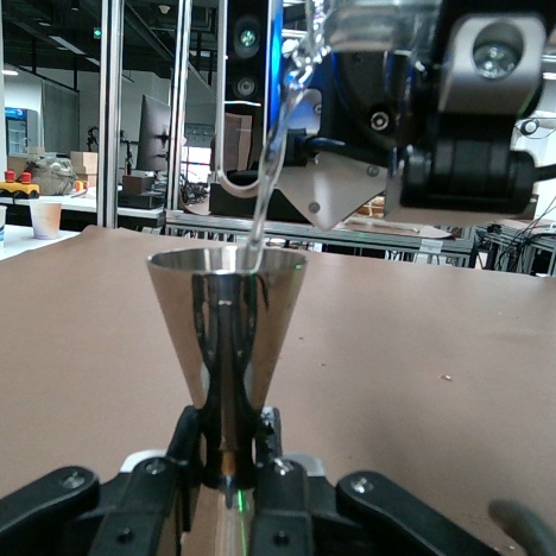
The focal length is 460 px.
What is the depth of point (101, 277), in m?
0.75
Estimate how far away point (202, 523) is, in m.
0.15
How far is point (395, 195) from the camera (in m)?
0.16
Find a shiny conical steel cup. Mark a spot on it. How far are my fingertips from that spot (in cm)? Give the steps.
Where the fingertips would meet: at (230, 450), depth: about 16.4 cm
Shiny conical steel cup: at (227, 313), depth: about 12.0 cm
Forward = object depth - fingertip depth = 12.0 - 16.4 = -4.4 cm
Right of the fingertips: about 0.2 cm
Down from the fingertips: about -5.3 cm
Distance = sqrt(forward^2 + right^2 + down^2) = sqrt((-4.4)^2 + 0.2^2 + (-5.3)^2) = 6.9 cm
